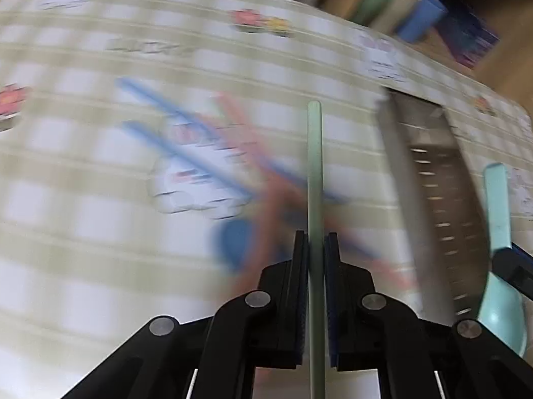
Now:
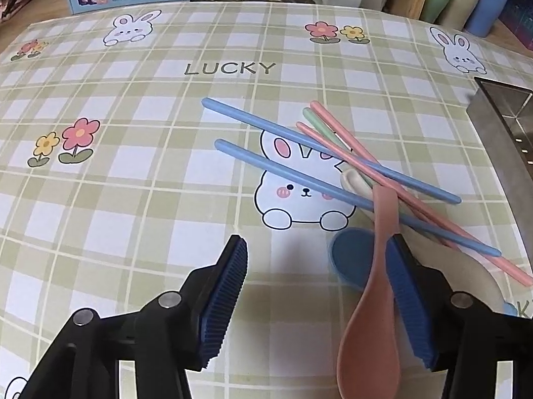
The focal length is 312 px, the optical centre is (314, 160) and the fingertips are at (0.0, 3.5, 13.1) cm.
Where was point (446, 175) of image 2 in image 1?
[339, 176]
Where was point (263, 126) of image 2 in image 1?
[171, 111]
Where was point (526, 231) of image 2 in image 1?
[415, 238]
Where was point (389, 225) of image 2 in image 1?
[272, 218]
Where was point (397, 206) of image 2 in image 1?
[283, 201]
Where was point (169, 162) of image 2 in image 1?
[82, 138]
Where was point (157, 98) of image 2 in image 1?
[81, 72]
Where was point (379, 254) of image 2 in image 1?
[257, 245]
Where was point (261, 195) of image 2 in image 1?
[159, 178]
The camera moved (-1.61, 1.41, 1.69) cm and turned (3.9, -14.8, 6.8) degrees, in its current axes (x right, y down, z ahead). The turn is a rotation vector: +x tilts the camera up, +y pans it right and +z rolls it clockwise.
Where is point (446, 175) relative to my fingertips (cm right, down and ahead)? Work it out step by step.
Match in image 1: (339, 176)
Lens distortion: too large to triangulate
Depth ≈ 24.7 cm
Right of the camera ≈ 11.2 cm
Down from the camera ≈ 1.2 cm
Offset = (right, down, depth) - fingertips = (11.2, 1.2, 24.7) - (0.0, 3.5, 13.1) = (11.2, -2.3, 11.6) cm
If I closed now, would that point be between the fingertips? no
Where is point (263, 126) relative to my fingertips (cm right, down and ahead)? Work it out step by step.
Match in image 1: (171, 111)
Lens distortion: too large to triangulate
Depth ≈ 24.4 cm
Right of the camera = (x - centre x) × depth / focal length = (263 - 314) × 24.4 / 312 = -4.0 cm
Down from the camera = (y - centre y) × depth / focal length = (126 - 160) × 24.4 / 312 = -2.7 cm
Offset = (right, down, depth) - fingertips = (-4.0, -2.7, 24.4) - (0.0, 3.5, 13.1) = (-4.0, -6.2, 11.3) cm
If I closed now, would that point be between the fingertips? no
